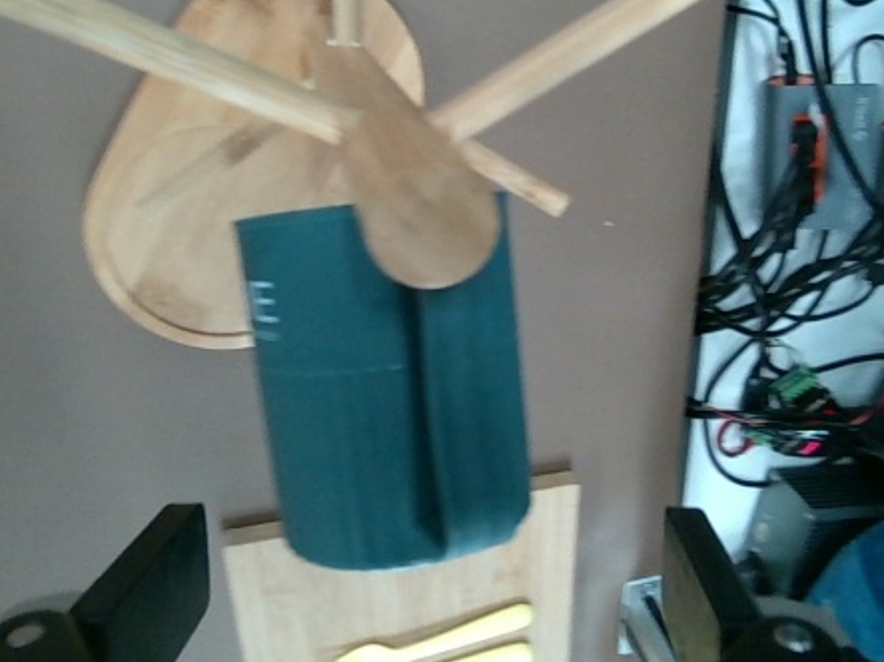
Question: Please report the left/right offset of the teal cloth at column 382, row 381 from the gripper.
Answer: left 1.4 cm

